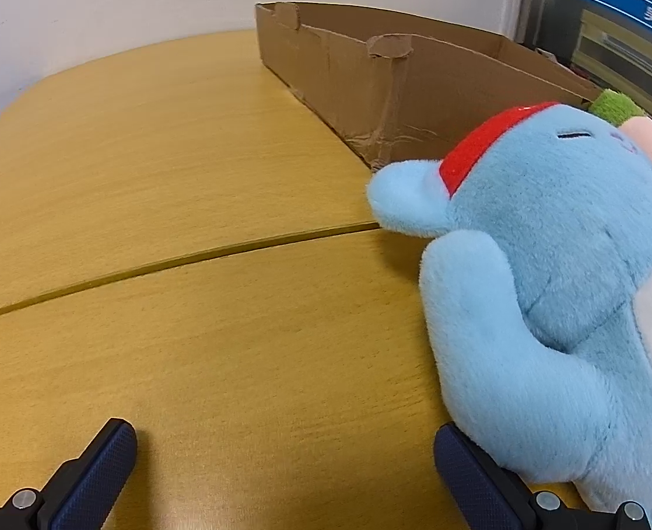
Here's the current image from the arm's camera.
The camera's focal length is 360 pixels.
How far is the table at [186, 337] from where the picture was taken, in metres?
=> 0.129 metres
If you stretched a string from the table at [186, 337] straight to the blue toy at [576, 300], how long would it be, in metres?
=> 0.134 metres
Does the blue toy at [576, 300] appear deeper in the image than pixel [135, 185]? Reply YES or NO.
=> NO
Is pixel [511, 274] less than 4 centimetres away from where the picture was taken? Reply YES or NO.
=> NO
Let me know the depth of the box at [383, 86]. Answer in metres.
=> 0.177 metres
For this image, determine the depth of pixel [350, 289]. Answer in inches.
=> 6.0 inches
